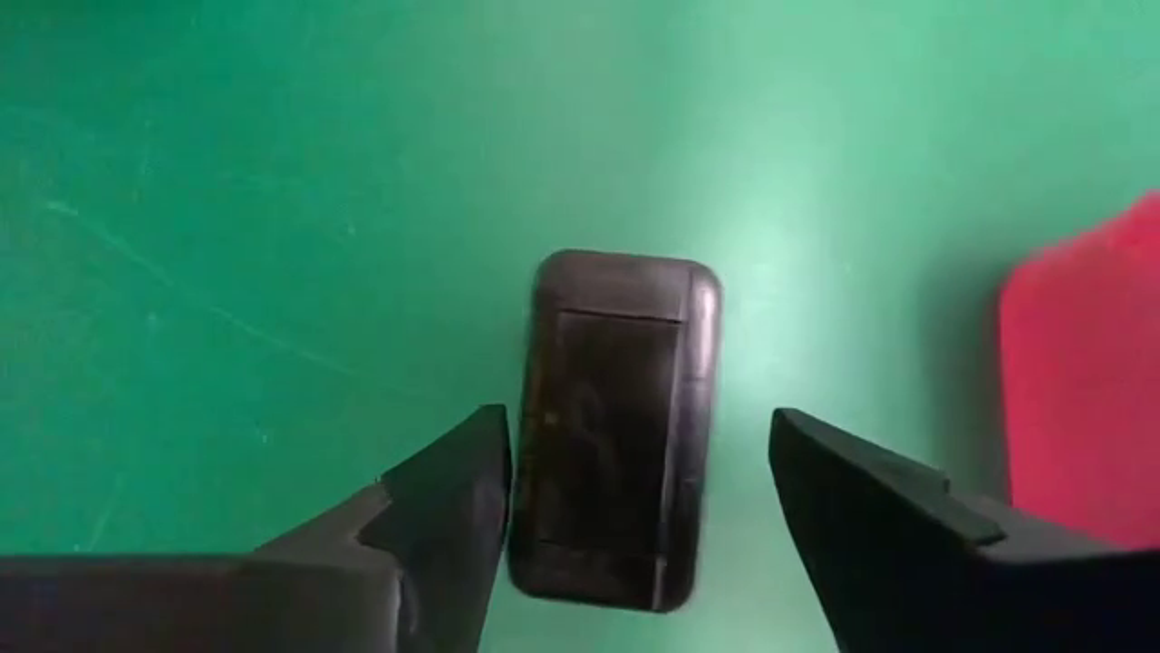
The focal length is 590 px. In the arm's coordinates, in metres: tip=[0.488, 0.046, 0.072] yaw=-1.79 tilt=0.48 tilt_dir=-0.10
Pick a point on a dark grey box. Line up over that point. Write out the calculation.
Dark grey box: at (615, 427)
Spot straight below the gripper: (643, 429)
Gap right in the picture ≈ -0.004 m
Gap up in the picture ≈ 0.001 m
Picture right, in the arm's axes = (cos(yaw), sin(yaw)) = (cos(-1.79), sin(-1.79)) = (-0.217, -0.976)
Picture up, in the arm's axes = (-sin(yaw), cos(yaw)) = (0.976, -0.217)
Move = gap right * picture right + gap up * picture up = -0.004 * (-0.217, -0.976) + 0.001 * (0.976, -0.217) = (0.002, 0.004) m
New position = tip + move = (0.488, 0.046) + (0.002, 0.004) = (0.490, 0.050) m
Distance to move = sqrt(0.002^2 + 0.004^2) = 0.004 m
Lined up to begin with (within 0.02 m)? 0.004 < 0.02, so yes
